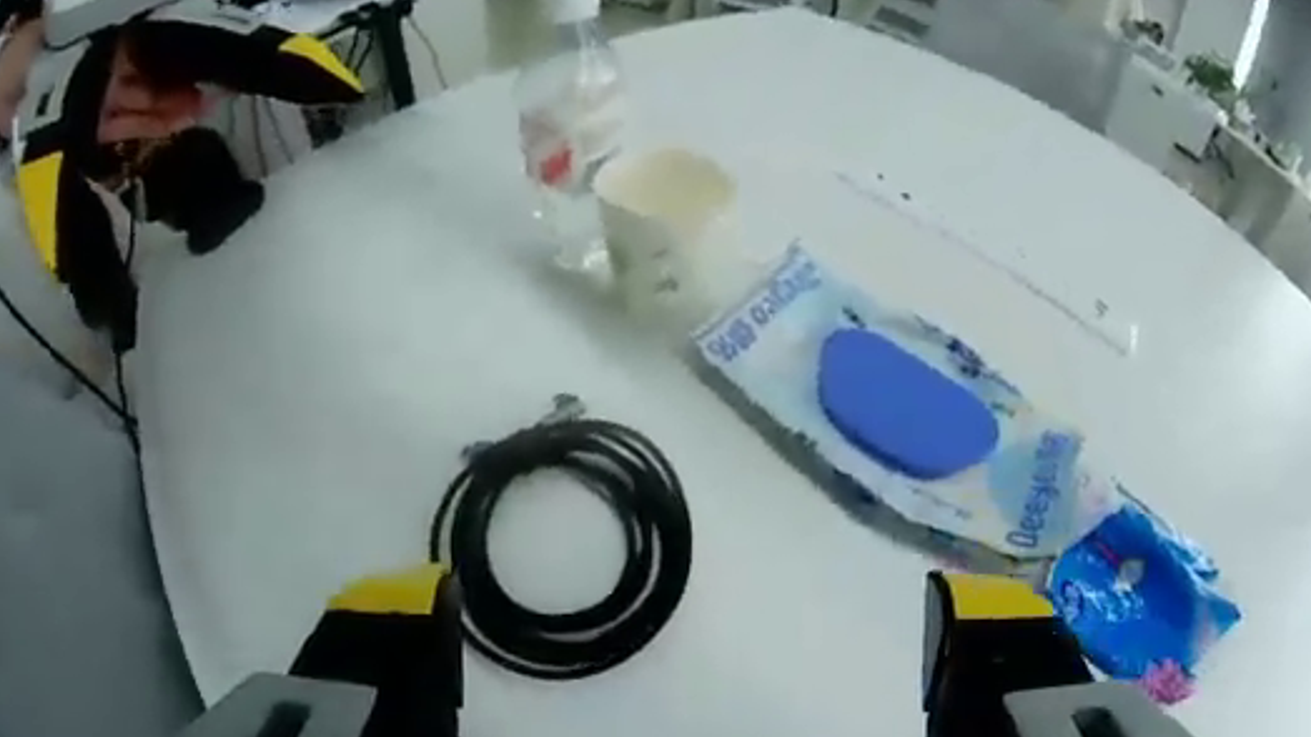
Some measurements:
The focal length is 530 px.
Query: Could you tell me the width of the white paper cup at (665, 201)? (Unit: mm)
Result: Approximately 65 millimeters
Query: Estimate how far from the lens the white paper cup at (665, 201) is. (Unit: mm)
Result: Approximately 269 millimeters
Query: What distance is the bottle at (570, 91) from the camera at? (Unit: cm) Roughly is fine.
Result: Approximately 25 centimeters
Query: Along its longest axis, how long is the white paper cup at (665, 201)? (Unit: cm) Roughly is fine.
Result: Approximately 10 centimeters
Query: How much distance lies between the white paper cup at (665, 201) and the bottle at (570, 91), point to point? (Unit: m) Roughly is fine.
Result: Approximately 0.08 meters
